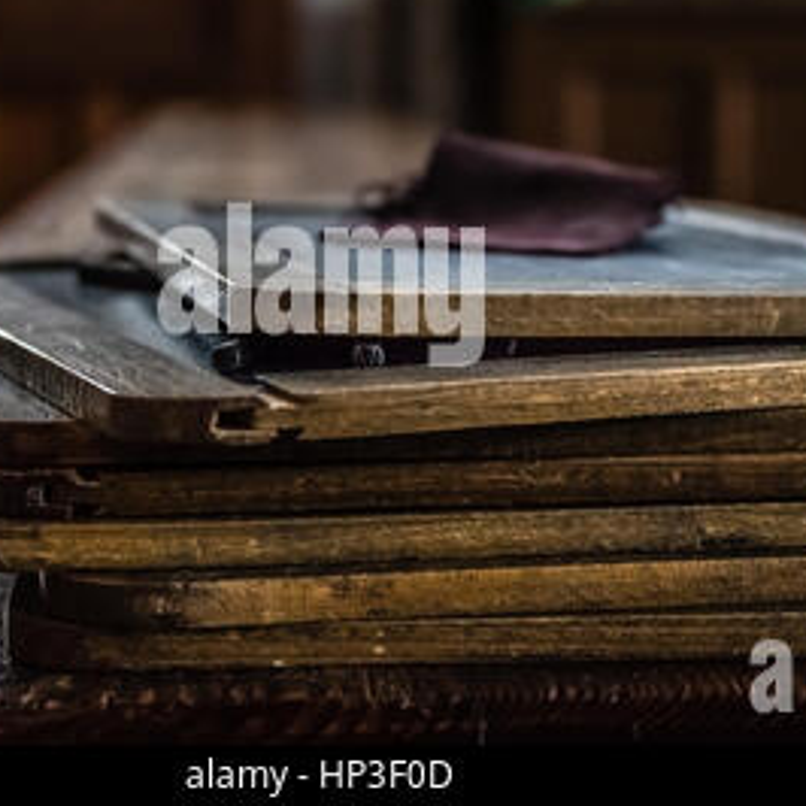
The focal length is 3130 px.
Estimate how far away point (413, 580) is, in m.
0.61
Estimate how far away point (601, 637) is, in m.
0.61
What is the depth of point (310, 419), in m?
0.58
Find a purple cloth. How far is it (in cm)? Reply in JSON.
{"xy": [528, 198], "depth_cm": 83.8}
